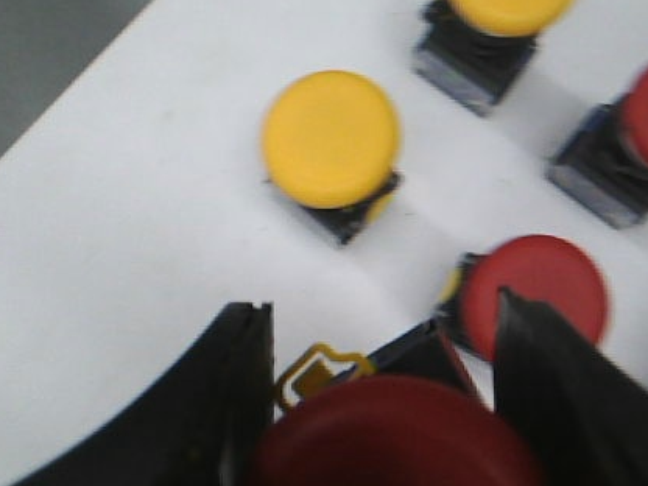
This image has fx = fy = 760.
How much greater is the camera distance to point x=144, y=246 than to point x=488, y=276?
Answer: Close to 7.9 centimetres.
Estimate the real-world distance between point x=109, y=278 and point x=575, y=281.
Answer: Straight line: 16.0 centimetres.
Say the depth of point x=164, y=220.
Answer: Depth: 27.7 centimetres.
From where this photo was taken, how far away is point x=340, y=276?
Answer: I'd say 27.2 centimetres.
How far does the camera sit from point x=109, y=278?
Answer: Somewhere near 27.5 centimetres.
